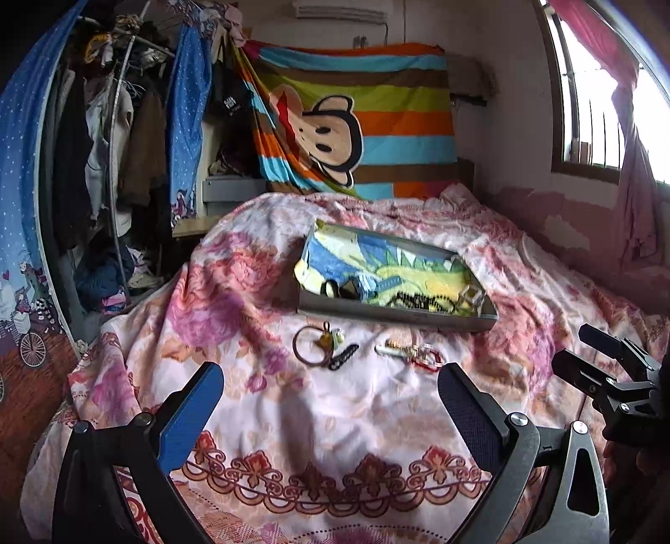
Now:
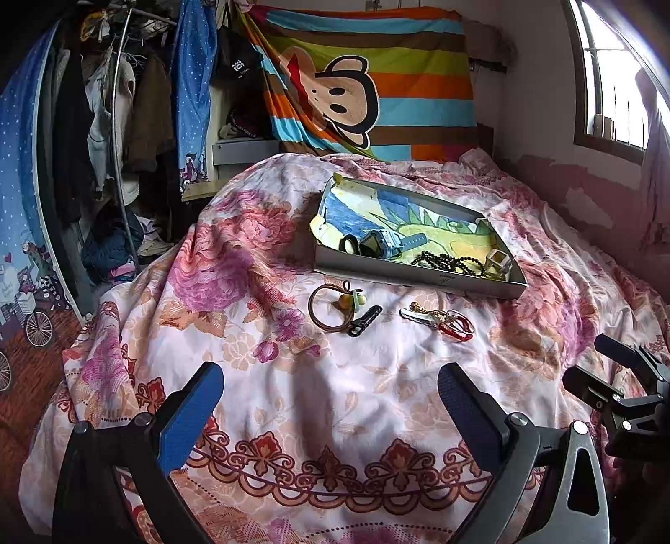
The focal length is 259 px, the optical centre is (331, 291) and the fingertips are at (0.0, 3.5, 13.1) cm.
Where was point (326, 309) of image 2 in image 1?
[309, 347]
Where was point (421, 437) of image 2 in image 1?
[390, 452]
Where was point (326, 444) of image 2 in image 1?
[309, 460]
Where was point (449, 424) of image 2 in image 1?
[417, 441]
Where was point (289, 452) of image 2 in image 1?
[278, 467]
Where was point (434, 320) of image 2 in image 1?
[407, 355]
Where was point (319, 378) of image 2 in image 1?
[303, 406]
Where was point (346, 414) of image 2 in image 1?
[326, 435]
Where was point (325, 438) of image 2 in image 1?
[308, 455]
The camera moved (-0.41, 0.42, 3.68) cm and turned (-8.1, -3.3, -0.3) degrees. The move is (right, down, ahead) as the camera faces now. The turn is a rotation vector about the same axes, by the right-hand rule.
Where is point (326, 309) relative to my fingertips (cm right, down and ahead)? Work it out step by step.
Same point in image 1: (309, 347)
Lens distortion: small
With the camera's turn undone = (309, 347) rotated by (8.1, 3.3, 0.3) degrees = (324, 309)
Parallax in x = 324 − 326 = -2 px, too small to triangulate
Depth ≈ 27.6 cm
Right of the camera = (x − centre x) × depth ÷ focal length = (326 − 331) × 27.6 ÷ 259 = -0.5 cm
Down from the camera = (y − centre y) × depth ÷ focal length = (309 − 291) × 27.6 ÷ 259 = 1.9 cm
From the fingertips = (right, down, depth) − fingertips = (-0.5, 1.9, 27.6) − (0.0, 3.5, 13.1) = (-0.5, -1.6, 14.5) cm
Between the fingers? no
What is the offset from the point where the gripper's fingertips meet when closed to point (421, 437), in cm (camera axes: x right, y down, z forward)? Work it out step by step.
Same point in image 1: (390, 452)
Lens distortion: too large to triangulate
Depth ≈ 13.6 cm
Right of the camera ≈ 5.7 cm
Down from the camera ≈ 9.1 cm
From the fingertips = (right, down, depth) − fingertips = (5.7, 9.1, 13.6) − (0.0, 3.5, 13.1) = (5.7, 5.6, 0.5) cm
Between the fingers? no
